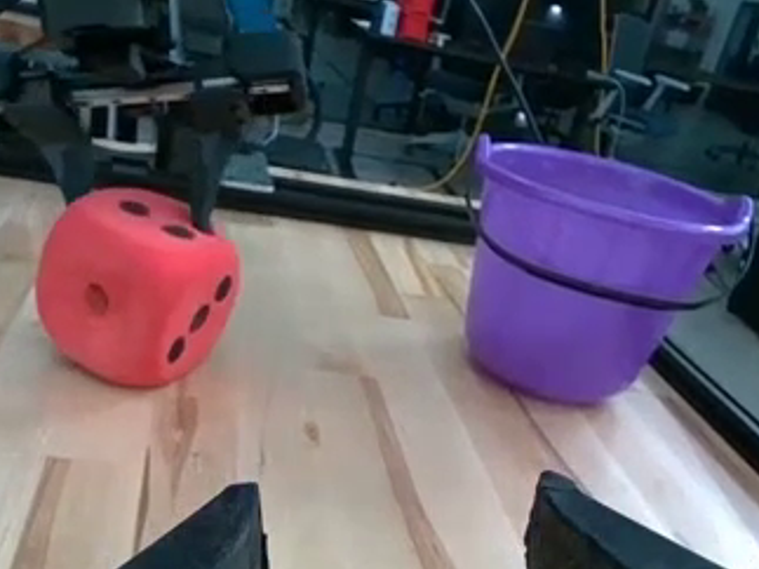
- After the wrist spins the camera 360 degrees about its viewing axis, where does the red die at pixel x=137, y=280 appear, left or right?
= left
- Is the right half of the image free of the red die at pixel x=137, y=280?
= yes
